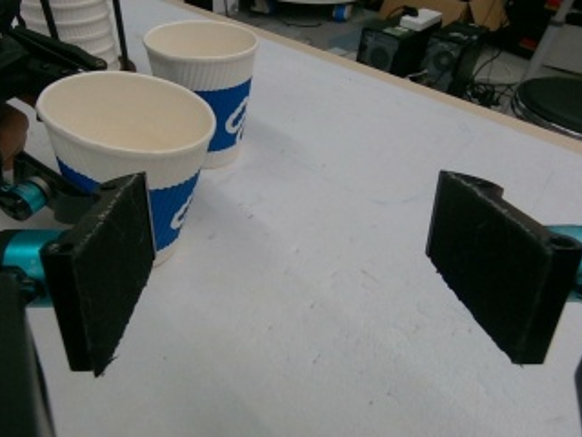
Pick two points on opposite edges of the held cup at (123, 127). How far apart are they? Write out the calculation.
True size: about 8.4 cm
Opposite edges: (69, 76), (193, 194)
Size in pixels = sqrt((193 - 69)^2 + (194 - 76)^2) = 171 px
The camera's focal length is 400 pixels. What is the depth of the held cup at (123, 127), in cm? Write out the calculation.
Distance from the camera = focal length * true size / size in pixels = 400 * 8.4 / 171 = 19.6 cm
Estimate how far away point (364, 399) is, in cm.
18.5
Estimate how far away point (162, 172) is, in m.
0.179
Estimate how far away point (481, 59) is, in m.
2.212
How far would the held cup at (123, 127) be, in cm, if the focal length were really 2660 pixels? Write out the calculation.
Distance from the camera = focal length * true size / size in pixels = 2660 * 8.4 / 171 = 130.7 cm
